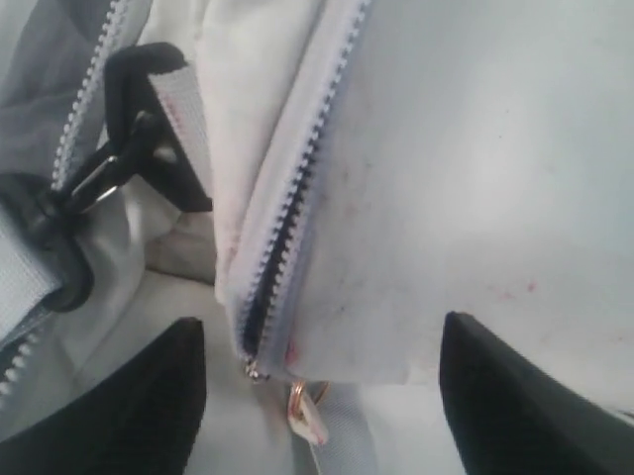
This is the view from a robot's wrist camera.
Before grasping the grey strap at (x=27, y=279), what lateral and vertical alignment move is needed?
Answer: 3.2 inches left, 0.3 inches up
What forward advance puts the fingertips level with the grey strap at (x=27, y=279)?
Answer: 0.7 inches
